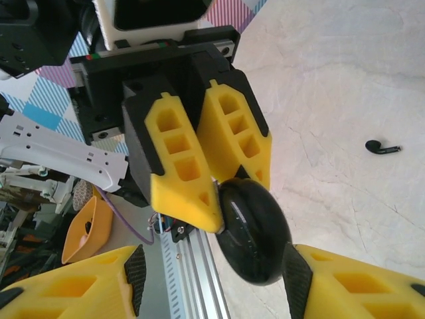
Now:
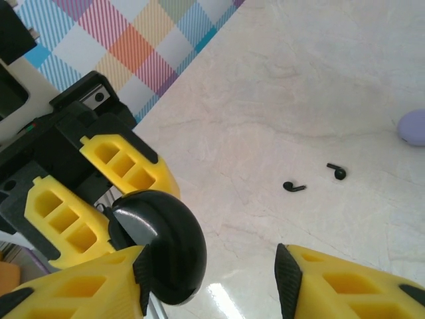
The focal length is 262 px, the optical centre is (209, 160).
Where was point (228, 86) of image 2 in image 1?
[311, 19]
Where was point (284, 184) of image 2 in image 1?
[367, 143]
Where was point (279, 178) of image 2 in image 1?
[363, 135]
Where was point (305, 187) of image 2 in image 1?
[400, 148]
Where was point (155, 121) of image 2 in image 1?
hidden
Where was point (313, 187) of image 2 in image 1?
[413, 149]
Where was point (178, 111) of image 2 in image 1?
[250, 58]
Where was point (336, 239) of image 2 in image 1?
out of view
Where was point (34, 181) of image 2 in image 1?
moved
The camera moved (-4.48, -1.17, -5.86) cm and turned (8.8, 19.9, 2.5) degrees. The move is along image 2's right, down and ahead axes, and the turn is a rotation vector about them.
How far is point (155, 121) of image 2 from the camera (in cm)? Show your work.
Match in image 1: hidden, so can't triangulate
Depth ~ 68.6 cm
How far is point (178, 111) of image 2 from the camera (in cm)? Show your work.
Match in image 1: (250, 58)
Lens distortion: small
With the camera's turn undone = (250, 58) rotated by (-8.8, -19.9, -2.5) degrees = (155, 102)
Disparity in x = 155 - 178 = -23 px
Pixels from centre = 155 - 209 = -54 px
Depth = (focal length * move right - pixels from centre * move ahead) / disparity = (262 * (-4.48) - (-54) * (-5.86)) / (-23) = (-1173.76 - 316.44) / (-23) = -1490.2 / (-23) = 64.8 cm
